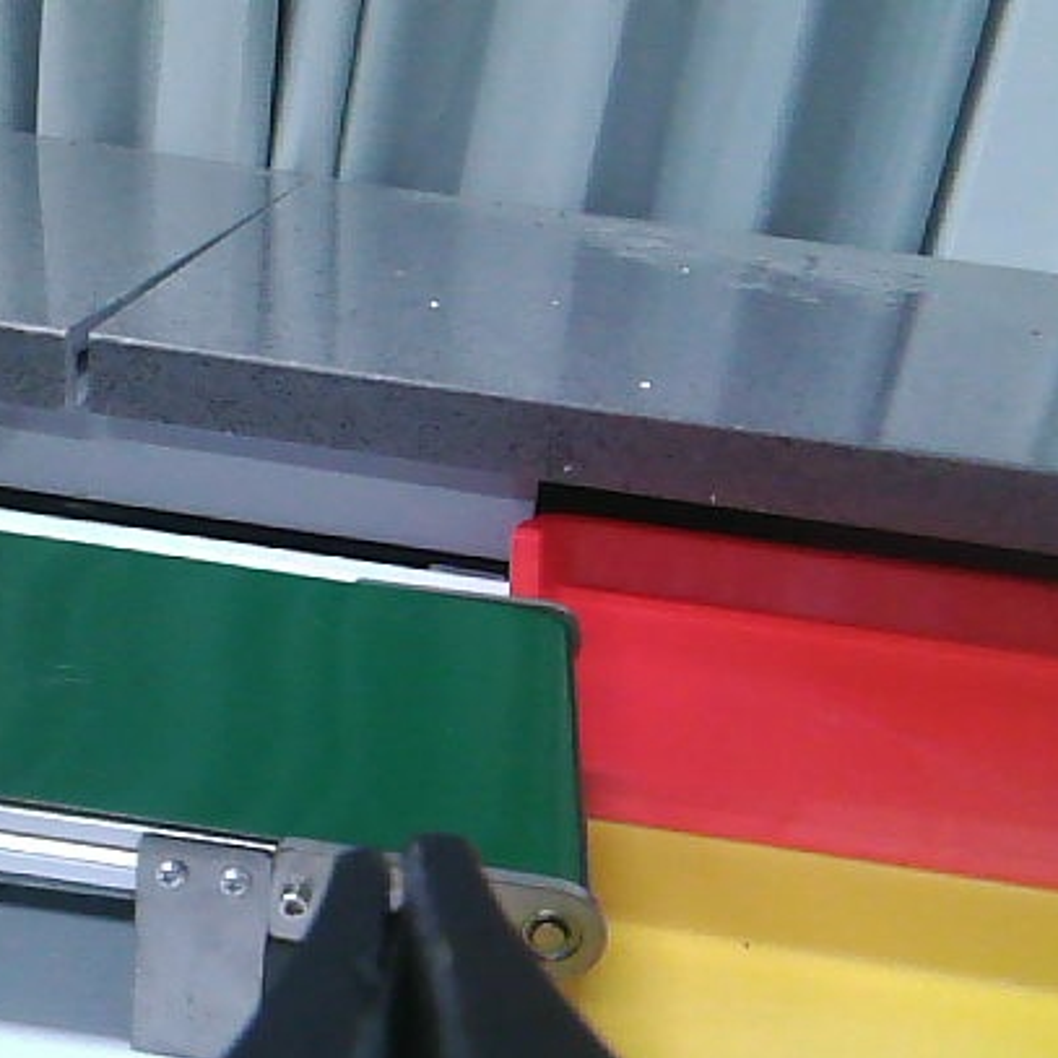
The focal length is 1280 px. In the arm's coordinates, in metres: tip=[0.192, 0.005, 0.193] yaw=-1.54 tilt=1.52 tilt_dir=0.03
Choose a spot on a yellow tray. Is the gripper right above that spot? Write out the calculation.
Yellow tray: pixel (918, 1043)
Spot straight below the gripper: below the picture
Error right in the picture ~ 0.162 m
Error up in the picture ~ 0.193 m
Picture right, in the arm's axes = (cos(yaw), sin(yaw)) = (cos(-1.54), sin(-1.54)) = (0.031, -1.000)
Picture up, in the arm's axes = (-sin(yaw), cos(yaw)) = (1.000, 0.031)
Move = error right * picture right + error up * picture up = 0.162 * (0.031, -1.000) + 0.193 * (1.000, 0.031) = (0.198, -0.156) m
Target = tip + move = (0.192, 0.005) + (0.198, -0.156) = (0.390, -0.151) m
Distance to move = sqrt(0.198**2 + (-0.156)**2) = 0.252 m
Lined up (within 0.02 m)? 0.252 >= 0.02, so no
